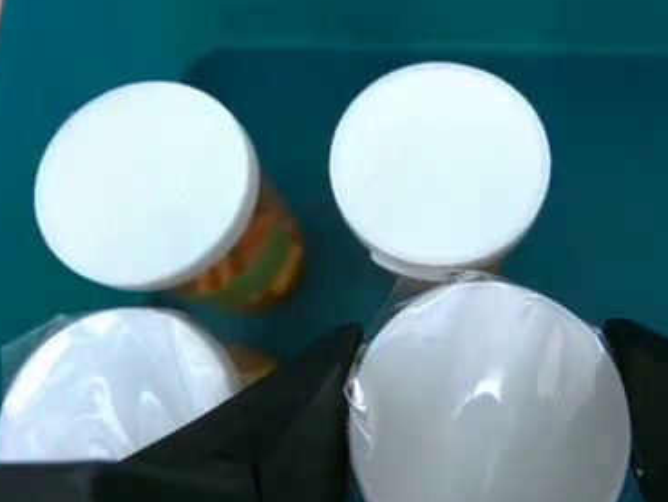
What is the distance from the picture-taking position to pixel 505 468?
3.43 inches

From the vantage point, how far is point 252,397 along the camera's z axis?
77 mm

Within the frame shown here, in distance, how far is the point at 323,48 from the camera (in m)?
0.21

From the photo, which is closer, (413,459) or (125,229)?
(413,459)

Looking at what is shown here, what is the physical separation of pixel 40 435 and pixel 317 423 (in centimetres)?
6.7

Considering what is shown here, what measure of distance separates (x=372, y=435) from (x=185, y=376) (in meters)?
0.04

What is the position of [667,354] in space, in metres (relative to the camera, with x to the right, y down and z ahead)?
(0.049, 0.015, 0.080)

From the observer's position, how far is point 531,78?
0.20m

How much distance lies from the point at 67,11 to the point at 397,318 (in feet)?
0.41

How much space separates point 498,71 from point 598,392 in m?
0.14

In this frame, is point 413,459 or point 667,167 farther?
point 667,167

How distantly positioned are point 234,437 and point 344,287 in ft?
0.40

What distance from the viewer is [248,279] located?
15.6cm

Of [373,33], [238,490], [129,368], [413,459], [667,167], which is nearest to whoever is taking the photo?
[238,490]

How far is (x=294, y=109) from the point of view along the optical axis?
0.21 metres

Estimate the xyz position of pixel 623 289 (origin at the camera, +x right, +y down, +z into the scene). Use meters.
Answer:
(0.091, 0.012, 0.173)

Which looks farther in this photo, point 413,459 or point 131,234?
point 131,234

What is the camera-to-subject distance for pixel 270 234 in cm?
15.5

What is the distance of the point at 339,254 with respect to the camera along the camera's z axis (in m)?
0.19

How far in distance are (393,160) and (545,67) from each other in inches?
4.14

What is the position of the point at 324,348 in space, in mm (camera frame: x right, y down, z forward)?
(-1, 16, 95)

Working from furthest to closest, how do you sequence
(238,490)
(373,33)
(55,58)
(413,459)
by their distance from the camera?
(373,33), (55,58), (413,459), (238,490)

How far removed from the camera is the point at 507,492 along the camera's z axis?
87 mm
